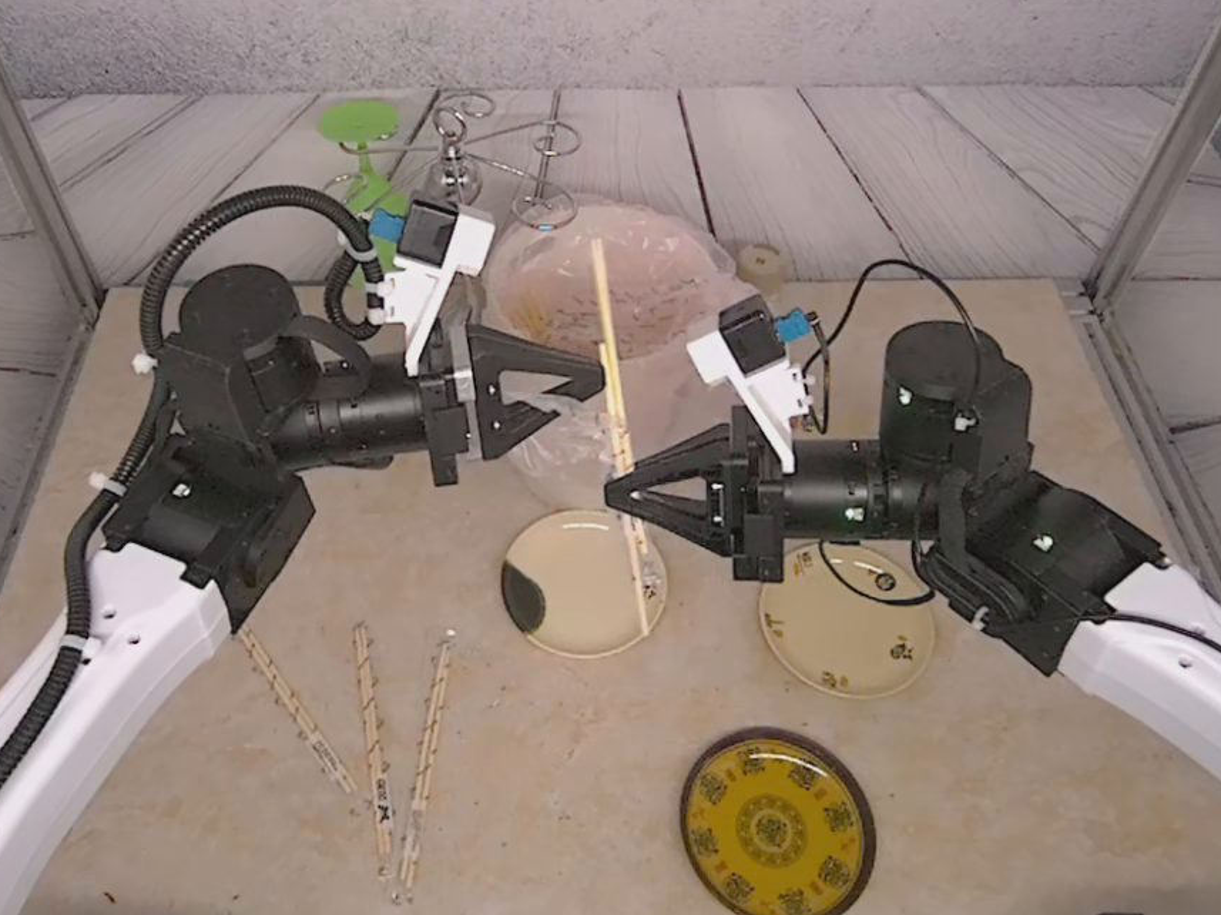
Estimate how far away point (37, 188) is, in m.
1.135
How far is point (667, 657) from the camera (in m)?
0.947
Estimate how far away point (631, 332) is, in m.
0.966
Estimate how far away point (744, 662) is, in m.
0.943
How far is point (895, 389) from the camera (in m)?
0.543
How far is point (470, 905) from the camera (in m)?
0.817
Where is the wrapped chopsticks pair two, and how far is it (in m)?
(369, 719), 0.907 m
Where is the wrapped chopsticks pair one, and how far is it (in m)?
(265, 662), 0.939 m
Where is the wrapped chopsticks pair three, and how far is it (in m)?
(403, 878), 0.823 m
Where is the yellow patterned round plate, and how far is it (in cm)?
(778, 827), 85.0 cm
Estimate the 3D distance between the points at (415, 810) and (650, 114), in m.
0.695
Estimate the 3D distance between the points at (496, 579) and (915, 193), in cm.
62.6
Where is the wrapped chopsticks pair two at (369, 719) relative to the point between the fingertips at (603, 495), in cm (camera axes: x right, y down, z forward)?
-18.1, 22.1, 27.3
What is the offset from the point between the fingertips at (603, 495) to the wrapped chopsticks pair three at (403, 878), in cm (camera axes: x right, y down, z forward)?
-14.1, 31.5, 18.8
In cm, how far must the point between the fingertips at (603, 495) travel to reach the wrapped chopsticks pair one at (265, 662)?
45.0
